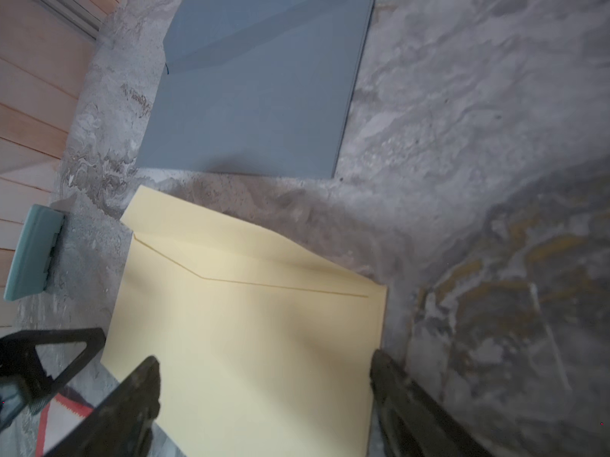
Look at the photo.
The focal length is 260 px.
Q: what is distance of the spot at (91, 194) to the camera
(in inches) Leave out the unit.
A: 11.6
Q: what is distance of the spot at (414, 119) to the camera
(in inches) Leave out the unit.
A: 4.6
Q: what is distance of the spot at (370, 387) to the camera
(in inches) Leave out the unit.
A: 4.1
